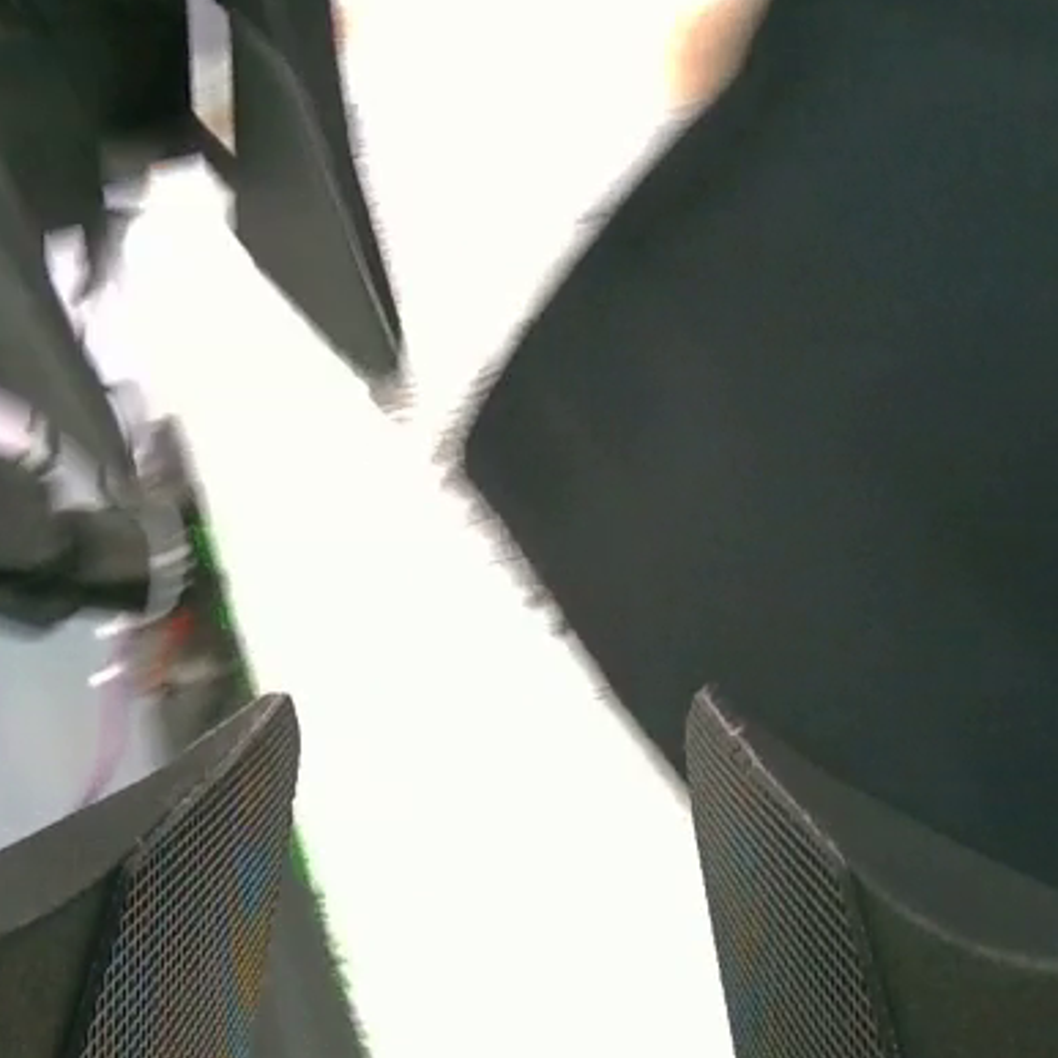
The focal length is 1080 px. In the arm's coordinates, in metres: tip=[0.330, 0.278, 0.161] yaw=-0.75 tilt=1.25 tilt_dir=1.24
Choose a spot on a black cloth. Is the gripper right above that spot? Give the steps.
Black cloth: pixel (933, 425)
Where the gripper would land: (993, 733)
Gap right in the picture ≈ -0.008 m
Gap up in the picture ≈ 0.073 m
Picture right, in the arm's axes = (cos(yaw), sin(yaw)) = (cos(-0.75), sin(-0.75)) = (0.732, -0.682)
Picture up, in the arm's axes = (-sin(yaw), cos(yaw)) = (0.682, 0.732)
Move = gap right * picture right + gap up * picture up = -0.008 * (0.732, -0.682) + 0.073 * (0.682, 0.732) = (0.044, 0.059) m
New position = tip + move = (0.330, 0.278) + (0.044, 0.059) = (0.374, 0.337) m
Distance to move = sqrt(0.044^2 + 0.059^2) = 0.074 m
Lined up (within 0.02 m)? 0.074 >= 0.02, so no
